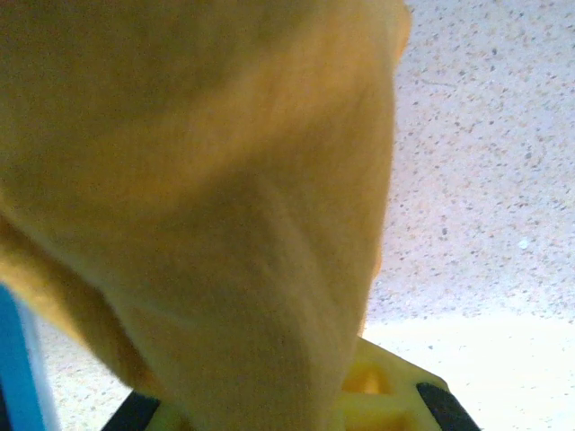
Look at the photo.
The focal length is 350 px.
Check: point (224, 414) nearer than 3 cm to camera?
No.
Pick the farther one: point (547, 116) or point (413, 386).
Point (547, 116).
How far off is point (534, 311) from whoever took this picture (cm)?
29.0 cm.
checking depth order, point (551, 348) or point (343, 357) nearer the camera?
Point (343, 357).
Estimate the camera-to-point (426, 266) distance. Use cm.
29.3 cm.
